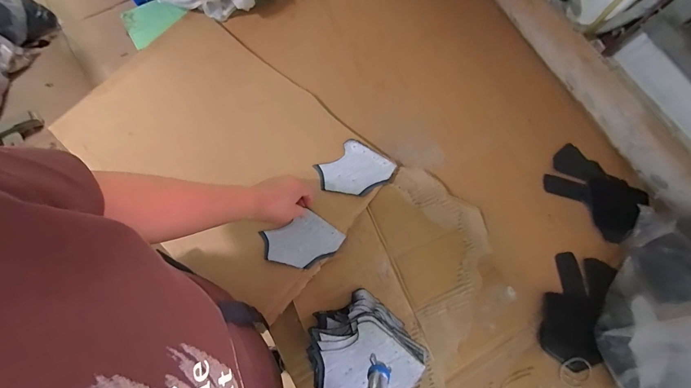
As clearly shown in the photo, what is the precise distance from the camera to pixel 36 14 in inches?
57.81

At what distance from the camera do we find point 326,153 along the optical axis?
692 millimetres

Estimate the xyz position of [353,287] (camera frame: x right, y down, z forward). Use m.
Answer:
(0.014, 0.158, 0.547)

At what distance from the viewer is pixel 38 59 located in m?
1.45

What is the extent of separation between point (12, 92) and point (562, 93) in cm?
202.6

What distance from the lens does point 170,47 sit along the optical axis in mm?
654

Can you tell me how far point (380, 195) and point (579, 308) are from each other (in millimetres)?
382

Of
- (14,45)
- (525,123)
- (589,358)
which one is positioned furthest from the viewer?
(14,45)

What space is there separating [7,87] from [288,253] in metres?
1.66

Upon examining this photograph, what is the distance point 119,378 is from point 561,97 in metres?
0.82

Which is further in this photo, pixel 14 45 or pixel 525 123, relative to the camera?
pixel 14 45

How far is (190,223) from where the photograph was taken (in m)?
0.42

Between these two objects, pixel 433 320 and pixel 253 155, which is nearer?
pixel 433 320

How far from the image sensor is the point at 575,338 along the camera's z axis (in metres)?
0.53

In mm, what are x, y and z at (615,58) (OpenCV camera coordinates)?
(498, -250, 597)

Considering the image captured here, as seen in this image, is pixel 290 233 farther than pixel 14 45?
No

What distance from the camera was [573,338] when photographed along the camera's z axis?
53.3cm

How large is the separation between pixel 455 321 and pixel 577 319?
0.20 meters

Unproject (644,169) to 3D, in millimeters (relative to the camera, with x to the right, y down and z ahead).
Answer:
(543, -44, 588)

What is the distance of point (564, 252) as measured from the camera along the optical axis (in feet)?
1.89

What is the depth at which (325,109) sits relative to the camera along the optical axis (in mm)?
671

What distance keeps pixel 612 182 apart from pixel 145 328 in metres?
0.78

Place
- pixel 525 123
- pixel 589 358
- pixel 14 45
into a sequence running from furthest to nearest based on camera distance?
pixel 14 45 > pixel 525 123 > pixel 589 358
